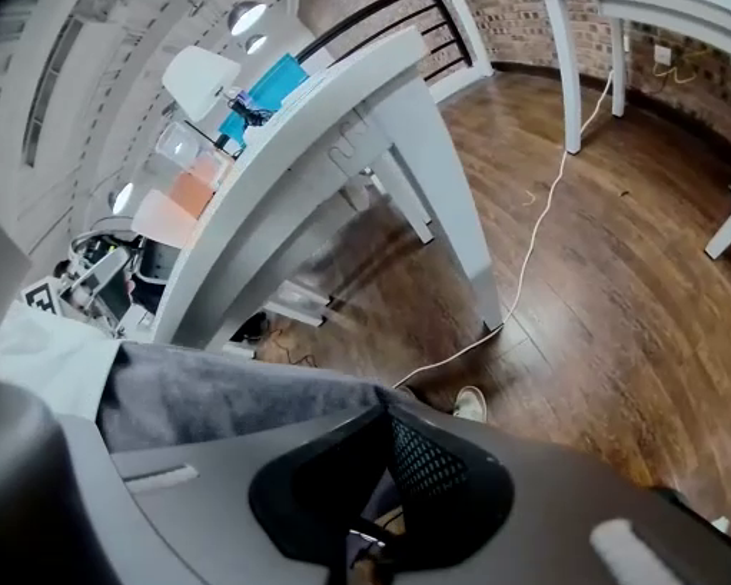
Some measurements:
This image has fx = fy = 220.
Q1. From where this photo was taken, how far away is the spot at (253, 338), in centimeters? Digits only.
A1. 160

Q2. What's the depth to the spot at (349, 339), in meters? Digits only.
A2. 1.07

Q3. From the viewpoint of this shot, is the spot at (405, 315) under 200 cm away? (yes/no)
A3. Yes.

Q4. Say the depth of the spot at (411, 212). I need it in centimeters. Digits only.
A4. 86

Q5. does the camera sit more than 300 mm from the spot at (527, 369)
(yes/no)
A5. Yes.

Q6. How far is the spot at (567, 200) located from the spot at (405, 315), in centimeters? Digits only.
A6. 85

